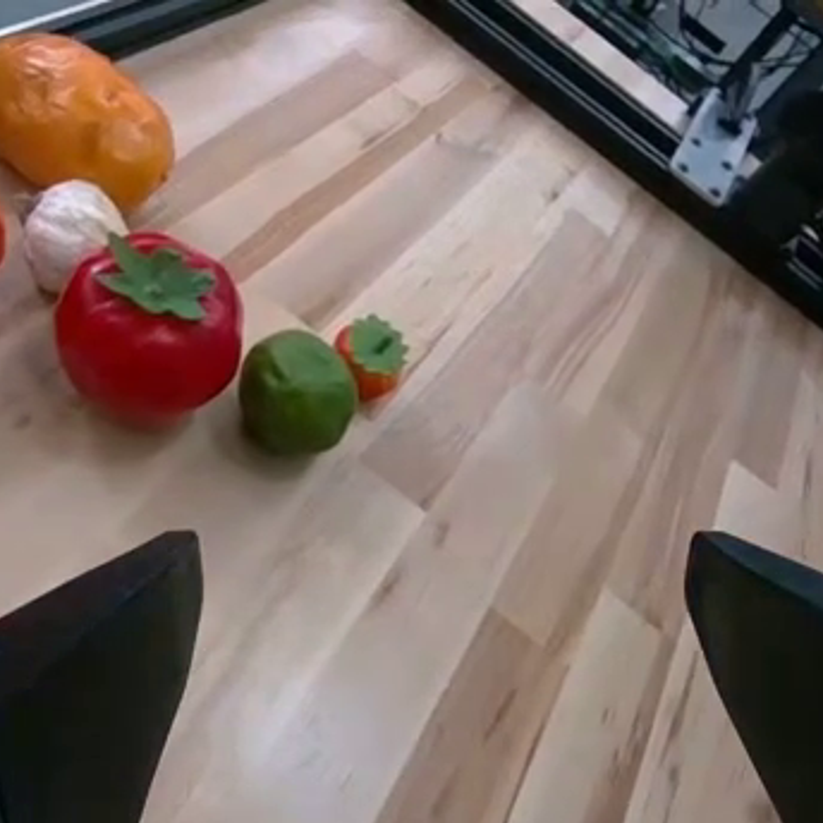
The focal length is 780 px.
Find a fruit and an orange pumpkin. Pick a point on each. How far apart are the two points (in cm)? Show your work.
Fruit: at (295, 379), depth ≈ 29.8 cm
Orange pumpkin: at (72, 123), depth ≈ 31.2 cm
Offset in the image plane ≈ 13.9 cm
Depth offset = 31.2 − 29.8 = 1.4 cm
Distance = √(offset in the image plane² + depth offset²) = √(13.9² + 1.4²) = 14.0 cm
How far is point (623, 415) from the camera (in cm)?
43.6
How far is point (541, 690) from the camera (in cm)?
32.0
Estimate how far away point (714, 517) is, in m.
0.421
